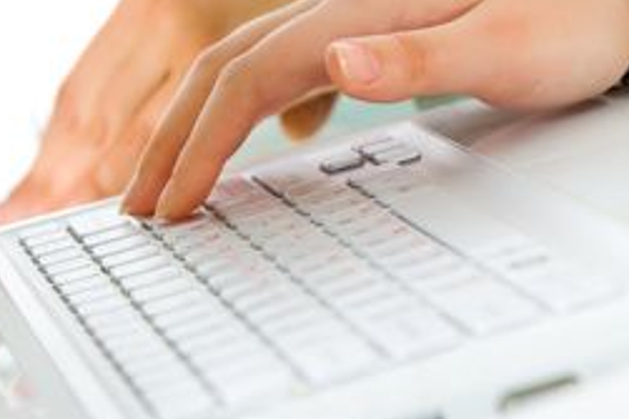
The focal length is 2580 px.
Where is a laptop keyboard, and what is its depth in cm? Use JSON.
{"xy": [299, 284], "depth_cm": 81.1}
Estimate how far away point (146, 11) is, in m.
1.184
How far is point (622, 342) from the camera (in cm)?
71.8
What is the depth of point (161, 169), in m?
0.971
